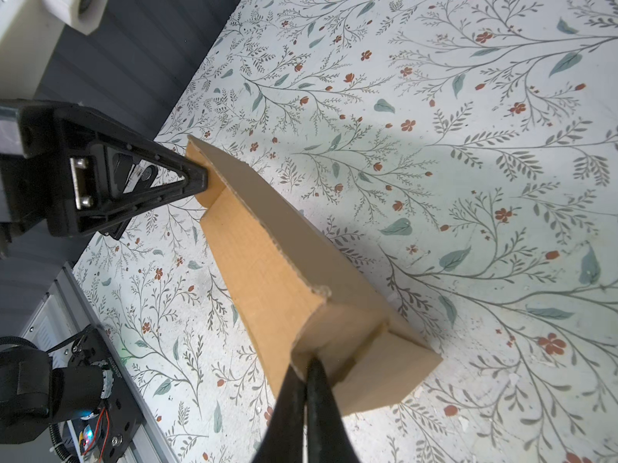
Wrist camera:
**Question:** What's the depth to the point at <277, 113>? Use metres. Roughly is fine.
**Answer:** ~0.42 metres

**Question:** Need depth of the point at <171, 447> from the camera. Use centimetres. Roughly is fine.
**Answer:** ~32 centimetres

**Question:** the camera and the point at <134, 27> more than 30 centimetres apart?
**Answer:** Yes

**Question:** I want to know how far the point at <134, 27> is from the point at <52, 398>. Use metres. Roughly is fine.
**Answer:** ~0.60 metres

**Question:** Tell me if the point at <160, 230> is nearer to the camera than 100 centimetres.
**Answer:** Yes

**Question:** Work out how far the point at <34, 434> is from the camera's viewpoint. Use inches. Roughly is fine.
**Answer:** ~12 inches

